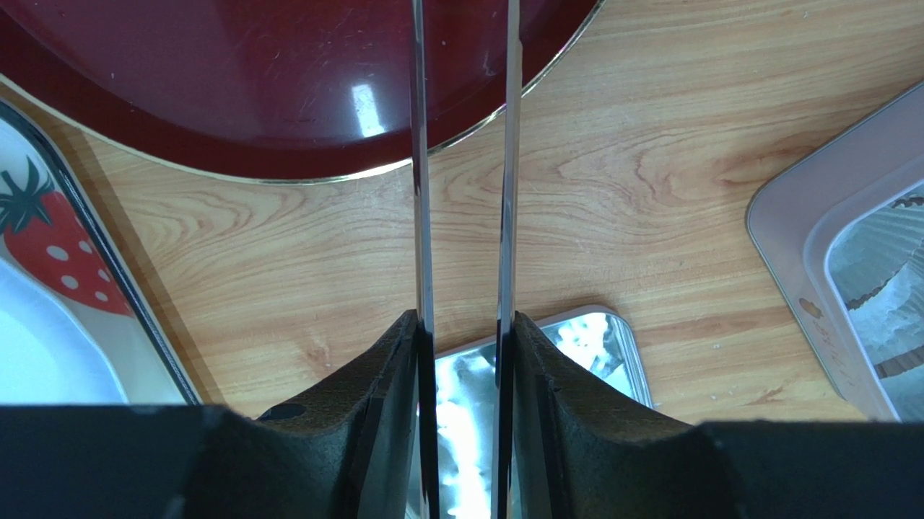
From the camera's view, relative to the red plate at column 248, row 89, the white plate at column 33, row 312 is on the left.
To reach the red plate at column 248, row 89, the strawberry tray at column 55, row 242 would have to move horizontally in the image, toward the right.
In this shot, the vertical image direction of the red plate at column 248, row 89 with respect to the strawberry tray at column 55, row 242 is up.
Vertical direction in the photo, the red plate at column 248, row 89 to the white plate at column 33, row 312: down.
